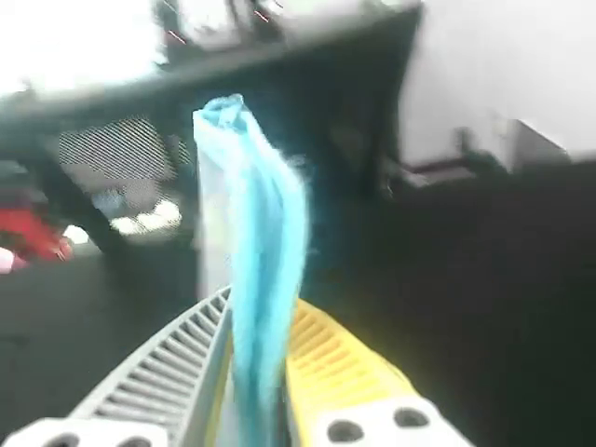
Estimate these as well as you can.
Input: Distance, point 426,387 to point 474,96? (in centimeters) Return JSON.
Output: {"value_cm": 118.0}
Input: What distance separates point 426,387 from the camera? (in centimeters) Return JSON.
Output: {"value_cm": 32.7}
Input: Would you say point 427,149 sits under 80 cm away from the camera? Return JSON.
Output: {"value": false}
